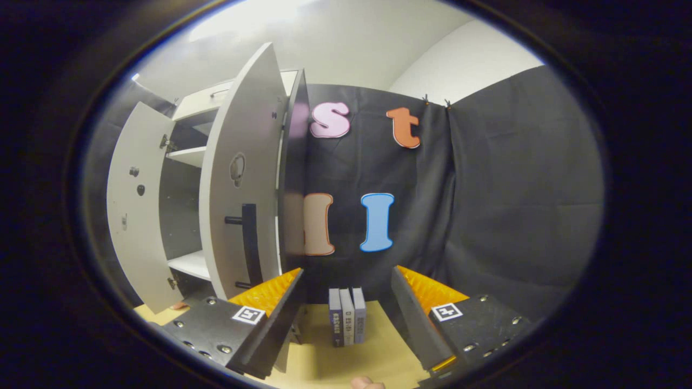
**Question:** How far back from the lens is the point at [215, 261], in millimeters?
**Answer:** About 138 millimeters

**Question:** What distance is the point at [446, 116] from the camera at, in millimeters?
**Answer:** About 871 millimeters

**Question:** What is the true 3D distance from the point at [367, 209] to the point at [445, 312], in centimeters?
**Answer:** About 74.2 centimeters

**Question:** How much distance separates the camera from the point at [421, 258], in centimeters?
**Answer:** About 82.0 centimeters

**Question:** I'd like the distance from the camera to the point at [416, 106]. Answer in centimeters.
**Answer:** About 86.4 centimeters

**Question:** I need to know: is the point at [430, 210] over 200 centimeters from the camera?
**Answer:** No

